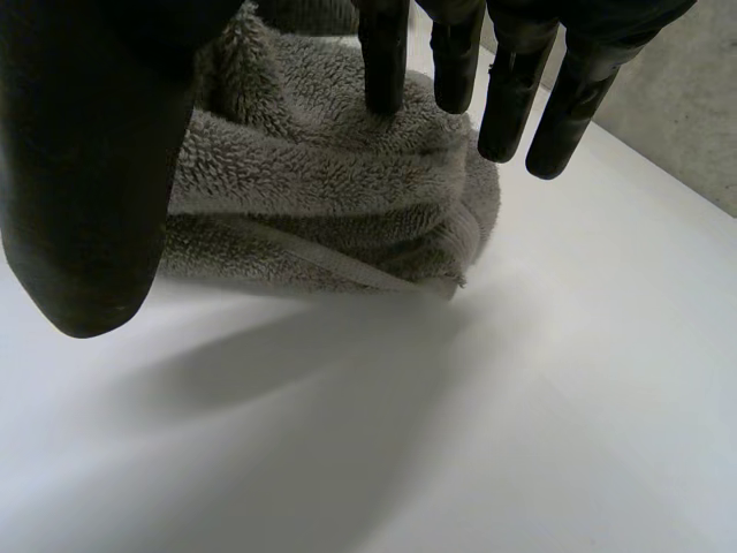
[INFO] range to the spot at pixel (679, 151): 593 mm
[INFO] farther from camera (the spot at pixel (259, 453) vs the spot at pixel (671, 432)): The spot at pixel (671, 432)
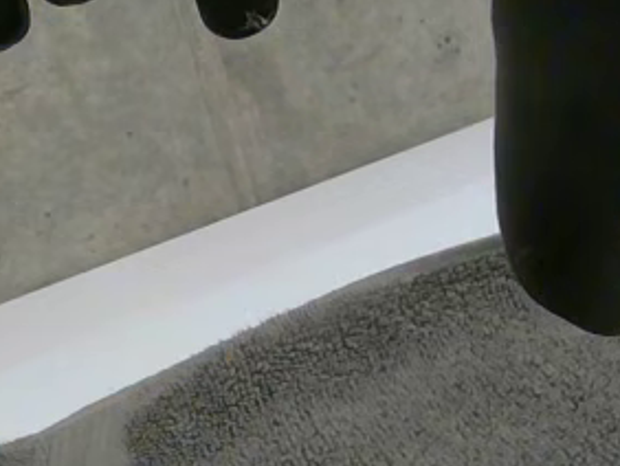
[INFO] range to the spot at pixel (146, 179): 648 mm
